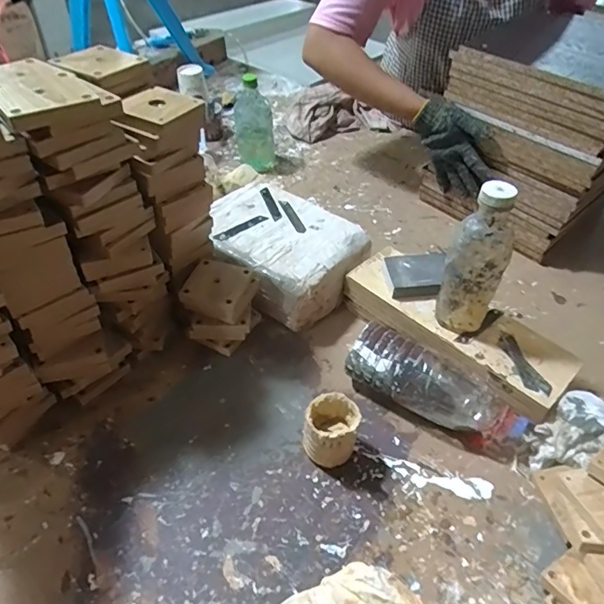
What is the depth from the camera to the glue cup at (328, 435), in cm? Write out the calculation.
Edges: (332, 392), (332, 468)
Real span across the line of sight ≈ 9.5 cm
Span in the image = 468 − 392 = 76 px
Focal length ≈ 480 px
Distance from the camera = focal length × real span / span in the image = 480 × 9.5 / 76 = 60.0 cm
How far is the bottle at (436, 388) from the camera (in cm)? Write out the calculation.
Edges: (353, 344), (522, 436)
Real span across the line of sight ≈ 25.9 cm
Span in the image = √((522 − 353)² + (436 − 344)²) = 192 px
Distance from the camera = focal length × real span / span in the image = 480 × 25.9 / 192 = 64.8 cm
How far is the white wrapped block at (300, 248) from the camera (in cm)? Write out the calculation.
Edges: (210, 212), (342, 291)
Real span across the line of sight ≈ 26.3 cm
Span in the image = √((342 − 210)² + (291 − 212)²) = 154 px
Distance from the camera = focal length × real span / span in the image = 480 × 26.3 / 154 = 82.0 cm
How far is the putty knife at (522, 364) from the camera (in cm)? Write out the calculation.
Edges: (500, 333), (548, 396)
Real span across the line of sight ≈ 10.6 cm
Span in the image = √((548 − 500)² + (396 − 333)²) = 79 px
Distance from the camera = focal length × real span / span in the image = 480 × 10.6 / 79 = 64.4 cm
